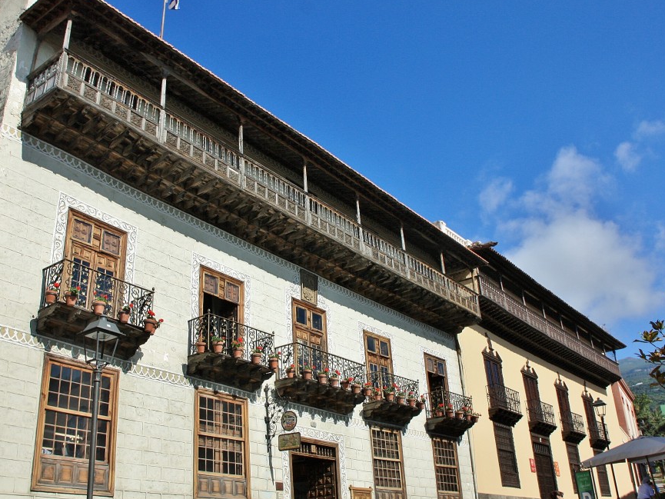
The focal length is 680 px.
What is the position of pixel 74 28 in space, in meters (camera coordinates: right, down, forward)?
(-5.73, -4.91, 14.93)

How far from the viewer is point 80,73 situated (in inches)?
563

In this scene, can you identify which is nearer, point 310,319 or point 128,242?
point 128,242

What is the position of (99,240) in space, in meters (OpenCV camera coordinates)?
(-4.90, -0.19, 14.15)

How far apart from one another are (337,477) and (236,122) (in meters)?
9.77

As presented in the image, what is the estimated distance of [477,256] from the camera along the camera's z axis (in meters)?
26.7

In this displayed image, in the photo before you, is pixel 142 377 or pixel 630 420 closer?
pixel 142 377

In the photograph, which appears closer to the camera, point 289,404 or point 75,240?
point 75,240

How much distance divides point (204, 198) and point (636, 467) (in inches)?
1294

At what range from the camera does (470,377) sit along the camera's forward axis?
25702mm

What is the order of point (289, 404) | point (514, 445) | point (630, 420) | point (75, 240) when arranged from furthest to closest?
point (630, 420) → point (514, 445) → point (289, 404) → point (75, 240)

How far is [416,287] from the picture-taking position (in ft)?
73.2

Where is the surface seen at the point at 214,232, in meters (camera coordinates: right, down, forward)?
(-2.97, -0.43, 17.05)

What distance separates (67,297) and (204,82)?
281 inches

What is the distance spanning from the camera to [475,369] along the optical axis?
2626 centimetres

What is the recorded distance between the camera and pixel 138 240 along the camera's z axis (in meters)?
14.9

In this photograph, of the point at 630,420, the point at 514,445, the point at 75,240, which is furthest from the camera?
the point at 630,420

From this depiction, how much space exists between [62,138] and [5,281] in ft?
11.3

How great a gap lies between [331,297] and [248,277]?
3.59 meters

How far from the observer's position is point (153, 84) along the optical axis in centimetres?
1693

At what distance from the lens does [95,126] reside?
13.9m

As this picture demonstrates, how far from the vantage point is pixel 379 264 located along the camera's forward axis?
20.8 meters

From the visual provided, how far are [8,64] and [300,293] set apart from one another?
931 centimetres
